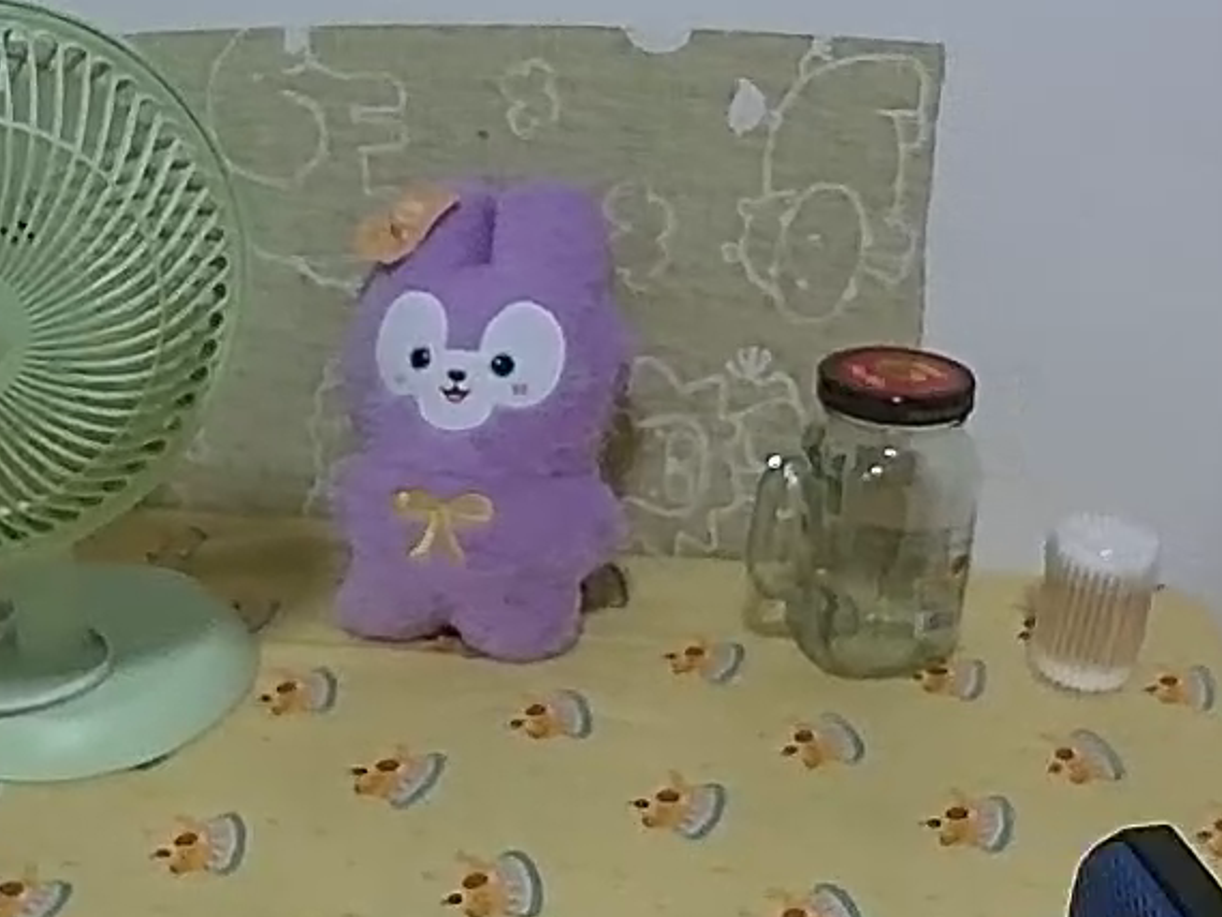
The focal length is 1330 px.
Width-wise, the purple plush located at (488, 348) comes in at 117 mm.
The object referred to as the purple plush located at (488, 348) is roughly 222 mm long.
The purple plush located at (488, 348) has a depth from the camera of 601 mm.
